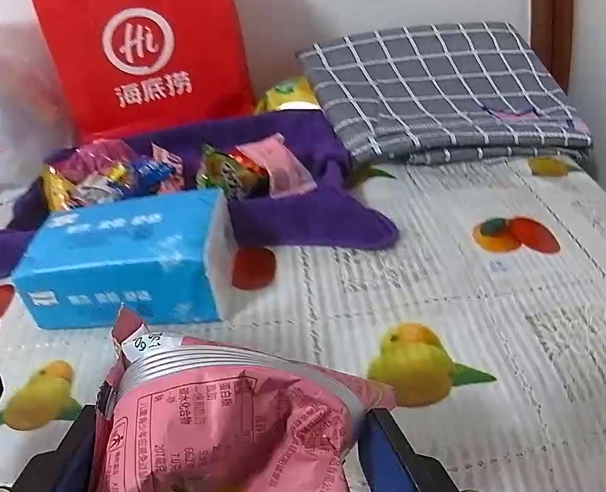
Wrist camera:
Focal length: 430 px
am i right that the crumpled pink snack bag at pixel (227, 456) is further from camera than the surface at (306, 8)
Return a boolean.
False
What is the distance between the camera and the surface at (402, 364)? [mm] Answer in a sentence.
In this image, the depth of the surface at (402, 364) is roughly 245 millimetres.
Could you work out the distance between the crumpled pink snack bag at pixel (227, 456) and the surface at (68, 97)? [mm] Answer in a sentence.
A string stretched from the crumpled pink snack bag at pixel (227, 456) to the surface at (68, 97) would measure 526 millimetres.
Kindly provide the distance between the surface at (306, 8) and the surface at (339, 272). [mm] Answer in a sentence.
The real-world distance between the surface at (306, 8) and the surface at (339, 272) is approximately 414 millimetres.
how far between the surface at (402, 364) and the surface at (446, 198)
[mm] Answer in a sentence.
The actual distance between the surface at (402, 364) and the surface at (446, 198) is close to 195 millimetres.
